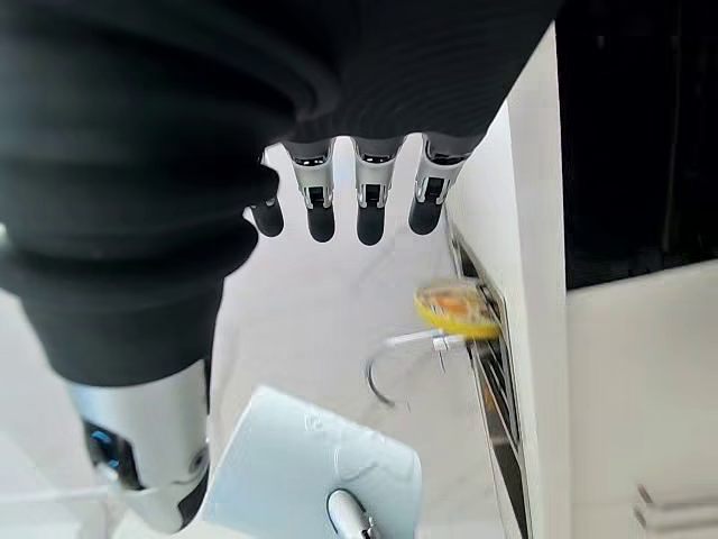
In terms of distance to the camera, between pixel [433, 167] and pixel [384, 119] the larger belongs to pixel [433, 167].
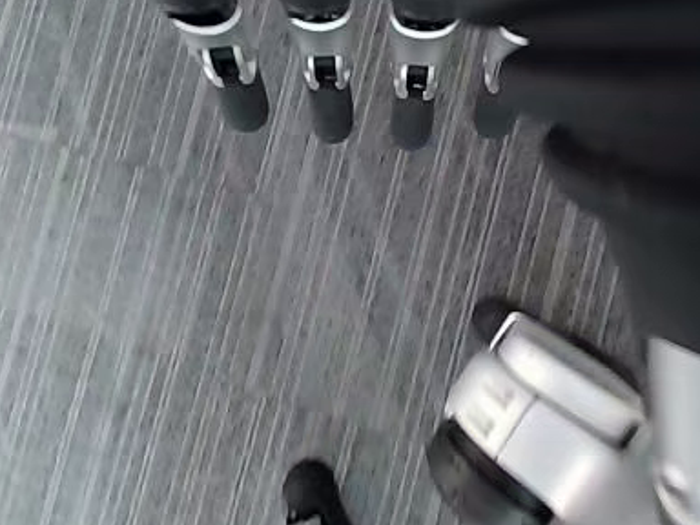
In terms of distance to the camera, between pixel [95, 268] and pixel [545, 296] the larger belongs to pixel [95, 268].
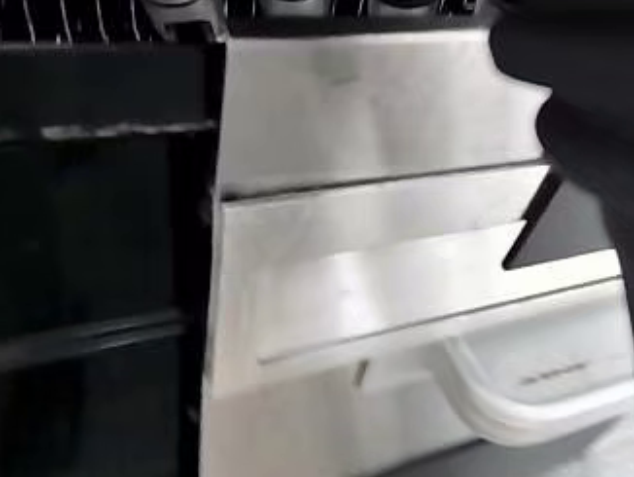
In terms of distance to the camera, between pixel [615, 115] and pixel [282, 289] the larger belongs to pixel [282, 289].
